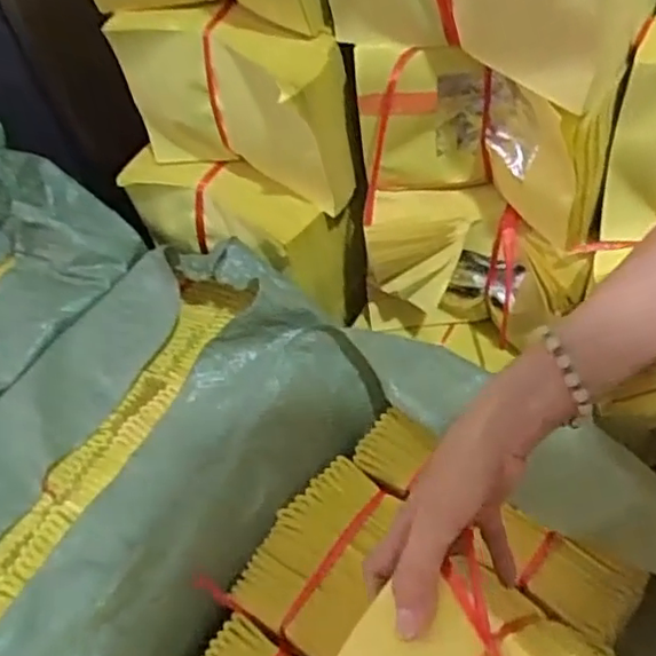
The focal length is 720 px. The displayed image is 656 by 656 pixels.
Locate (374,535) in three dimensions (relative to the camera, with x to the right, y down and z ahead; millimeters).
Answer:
(36, 159, 564)

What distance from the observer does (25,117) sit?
1.668m

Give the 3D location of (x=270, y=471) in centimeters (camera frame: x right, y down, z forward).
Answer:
(-4.4, 11.2, 57.5)

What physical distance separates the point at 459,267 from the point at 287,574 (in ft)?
1.073

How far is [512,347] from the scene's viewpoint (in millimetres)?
722

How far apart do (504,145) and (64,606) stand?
0.507m

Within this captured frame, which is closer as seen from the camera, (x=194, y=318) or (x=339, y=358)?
(x=339, y=358)

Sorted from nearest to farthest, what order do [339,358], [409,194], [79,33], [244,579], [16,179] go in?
[244,579] < [339,358] < [409,194] < [16,179] < [79,33]

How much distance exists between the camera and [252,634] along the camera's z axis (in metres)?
0.547

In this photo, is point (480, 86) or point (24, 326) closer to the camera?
point (480, 86)

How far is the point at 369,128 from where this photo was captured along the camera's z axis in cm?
63.8

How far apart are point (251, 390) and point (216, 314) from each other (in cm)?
10.3

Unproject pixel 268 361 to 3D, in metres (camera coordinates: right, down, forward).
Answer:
(-0.054, 0.030, 0.667)

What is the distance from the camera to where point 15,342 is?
2.341ft

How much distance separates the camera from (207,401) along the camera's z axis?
654 mm

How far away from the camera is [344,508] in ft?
1.923

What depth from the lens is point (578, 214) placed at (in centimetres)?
57.0

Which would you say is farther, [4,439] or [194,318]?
[194,318]

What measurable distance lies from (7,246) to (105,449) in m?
0.295

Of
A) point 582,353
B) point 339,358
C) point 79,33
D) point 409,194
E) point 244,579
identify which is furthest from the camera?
point 79,33

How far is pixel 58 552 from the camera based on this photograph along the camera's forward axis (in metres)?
0.586

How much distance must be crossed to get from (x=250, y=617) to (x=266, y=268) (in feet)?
1.004

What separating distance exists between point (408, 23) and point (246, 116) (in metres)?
0.181
